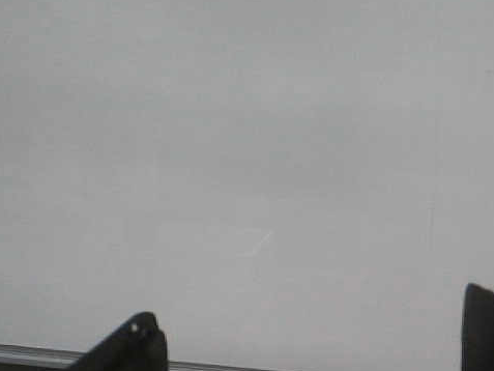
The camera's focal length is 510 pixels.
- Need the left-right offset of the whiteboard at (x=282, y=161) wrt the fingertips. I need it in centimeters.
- 2.1cm to the left
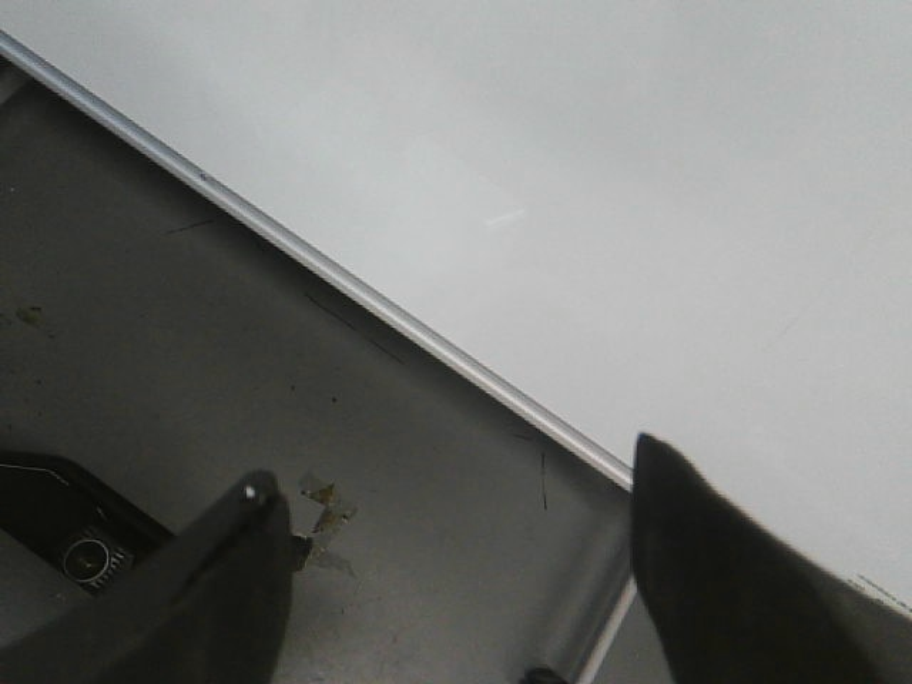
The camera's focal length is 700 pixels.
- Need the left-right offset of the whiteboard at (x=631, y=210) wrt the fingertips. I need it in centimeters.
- 9.2cm to the right
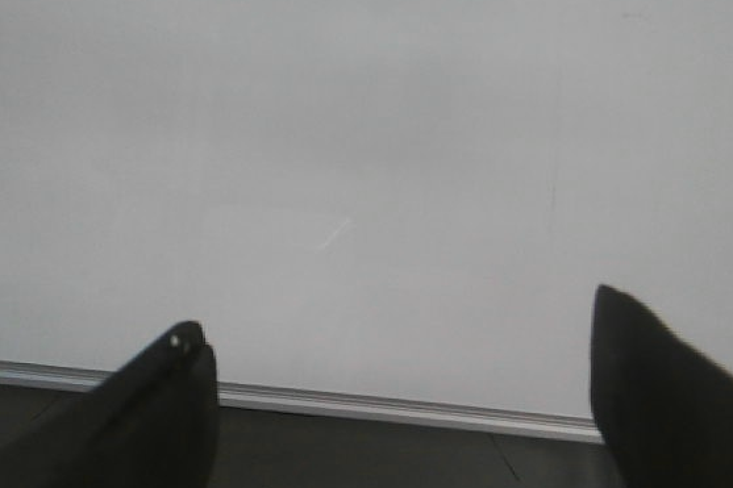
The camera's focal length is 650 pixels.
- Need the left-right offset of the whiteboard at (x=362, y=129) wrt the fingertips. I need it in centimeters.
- 2.1cm to the left
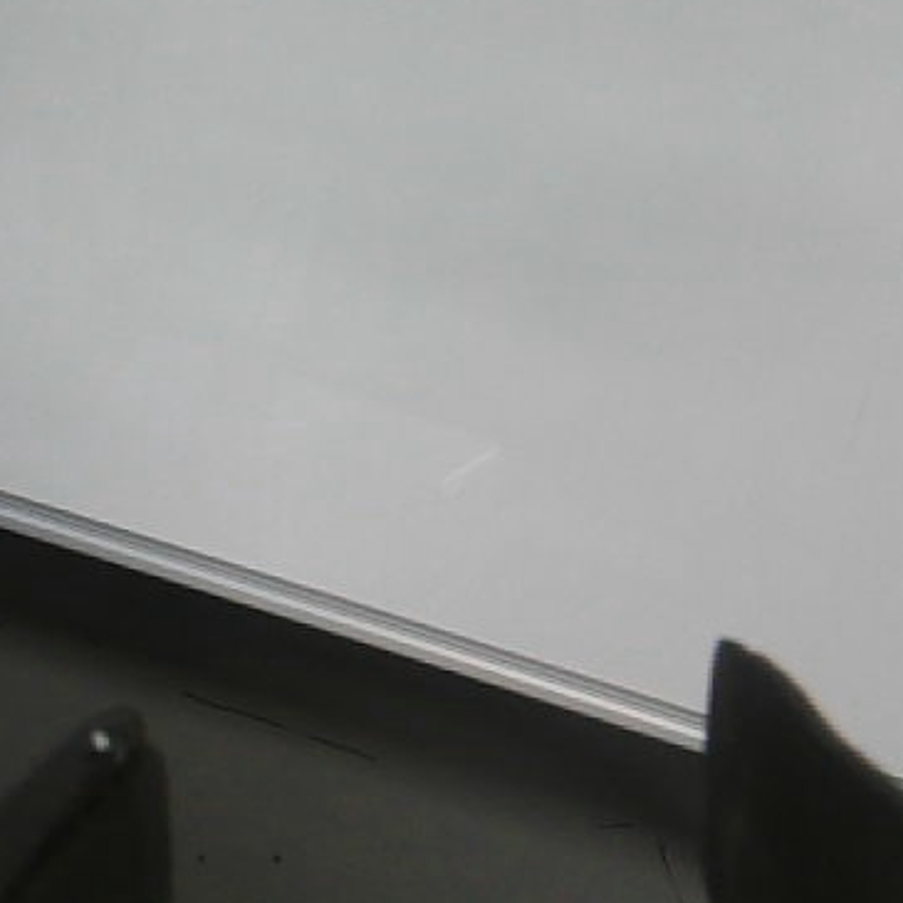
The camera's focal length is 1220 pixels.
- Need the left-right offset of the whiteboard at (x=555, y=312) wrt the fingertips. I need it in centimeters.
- 4.5cm to the right
